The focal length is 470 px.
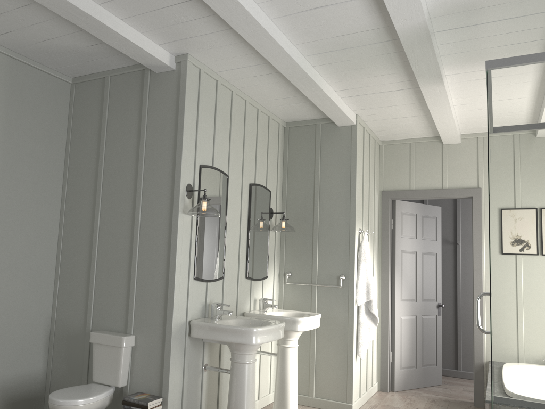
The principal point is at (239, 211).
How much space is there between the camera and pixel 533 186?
218 cm

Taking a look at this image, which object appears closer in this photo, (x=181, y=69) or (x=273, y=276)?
(x=181, y=69)

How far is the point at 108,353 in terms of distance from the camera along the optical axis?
325 centimetres

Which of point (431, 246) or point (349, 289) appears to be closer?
point (349, 289)

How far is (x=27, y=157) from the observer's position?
3.54 m

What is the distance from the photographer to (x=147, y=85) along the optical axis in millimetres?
3506

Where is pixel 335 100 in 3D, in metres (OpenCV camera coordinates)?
(0.80, -0.94, 3.95)

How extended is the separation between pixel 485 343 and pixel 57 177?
4320 mm

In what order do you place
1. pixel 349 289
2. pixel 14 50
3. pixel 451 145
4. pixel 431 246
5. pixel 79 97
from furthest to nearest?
1. pixel 431 246
2. pixel 451 145
3. pixel 349 289
4. pixel 79 97
5. pixel 14 50

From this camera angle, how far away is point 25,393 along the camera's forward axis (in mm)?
3500

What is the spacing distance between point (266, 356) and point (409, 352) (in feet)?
6.04

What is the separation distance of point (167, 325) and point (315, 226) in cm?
199

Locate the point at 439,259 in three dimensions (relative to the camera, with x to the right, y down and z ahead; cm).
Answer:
(240, 57, 564)

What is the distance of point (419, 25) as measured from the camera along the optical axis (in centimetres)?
264

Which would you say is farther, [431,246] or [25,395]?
[431,246]

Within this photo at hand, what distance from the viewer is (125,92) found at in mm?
3616

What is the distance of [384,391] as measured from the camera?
16.7 feet

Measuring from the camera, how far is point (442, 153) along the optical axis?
5.10 metres

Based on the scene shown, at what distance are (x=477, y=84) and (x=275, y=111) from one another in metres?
1.74

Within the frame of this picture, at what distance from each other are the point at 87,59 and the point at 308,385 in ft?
11.3

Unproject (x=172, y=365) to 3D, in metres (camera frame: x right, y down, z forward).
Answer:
(-0.45, 1.02, 3.14)

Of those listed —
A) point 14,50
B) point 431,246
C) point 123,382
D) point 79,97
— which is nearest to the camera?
point 123,382

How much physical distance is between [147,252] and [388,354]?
124 inches
